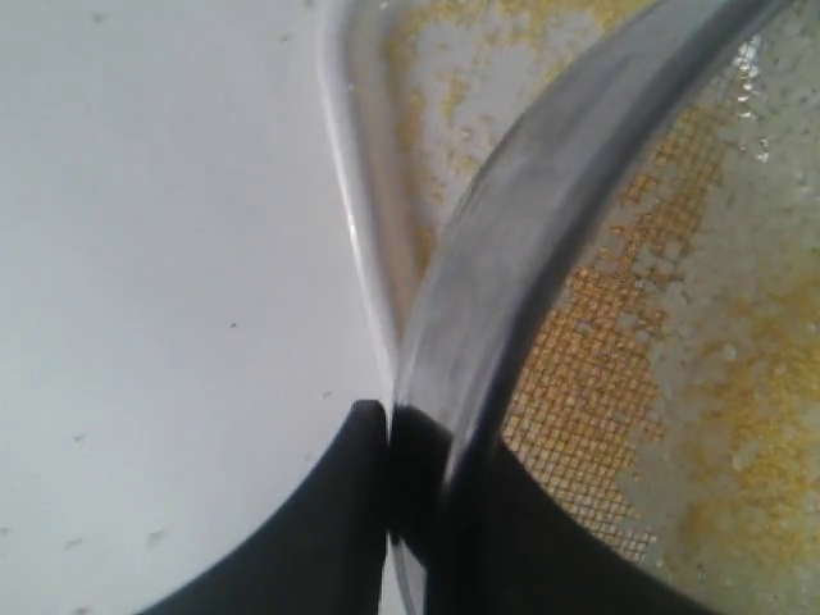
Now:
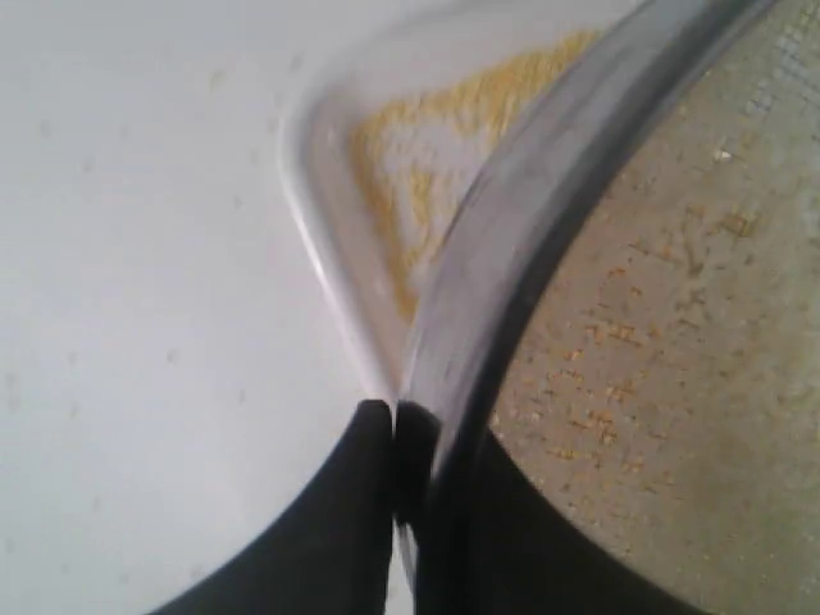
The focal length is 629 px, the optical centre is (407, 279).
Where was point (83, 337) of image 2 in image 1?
[93, 250]
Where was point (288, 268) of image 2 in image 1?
[318, 202]
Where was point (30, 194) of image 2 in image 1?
[57, 84]
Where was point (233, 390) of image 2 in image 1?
[245, 325]
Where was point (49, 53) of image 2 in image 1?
out of view
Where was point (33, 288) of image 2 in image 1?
[45, 189]
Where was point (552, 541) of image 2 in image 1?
on the gripper
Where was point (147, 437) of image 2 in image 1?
[147, 368]
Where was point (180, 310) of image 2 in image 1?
[201, 233]
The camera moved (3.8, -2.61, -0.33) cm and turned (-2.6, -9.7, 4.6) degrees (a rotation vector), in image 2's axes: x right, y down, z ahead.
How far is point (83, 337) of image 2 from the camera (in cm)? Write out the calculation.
Same point in image 1: (93, 250)
Lens distortion: small
Corrected for the turn = (93, 250) rotated by (2.6, 9.7, -4.6) degrees = (214, 244)
Parallax in x = 214 - 83 = 131 px
Pixels from centre = 214 - 407 = -193 px
Depth = (focal length × move right - pixels from centre × move ahead) / parallax = (629 × 3.8 - (-193) × (-0.33)) / 131 = (2390.2 - 63.69) / 131 = 2326.51 / 131 = 17.8 cm
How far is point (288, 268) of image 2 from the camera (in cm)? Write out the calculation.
Same point in image 1: (318, 202)
Lens distortion: small
Corrected for the turn = (318, 202) rotated by (2.6, 9.7, -4.6) degrees = (418, 177)
Parallax in x = 418 - 288 = 130 px
Pixels from centre = 418 - 407 = 11 px
Depth = (focal length × move right - pixels from centre × move ahead) / parallax = (629 × 3.8 - 11 × (-0.33)) / 130 = (2390.2 - (-3.63)) / 130 = 2393.83 / 130 = 18.4 cm
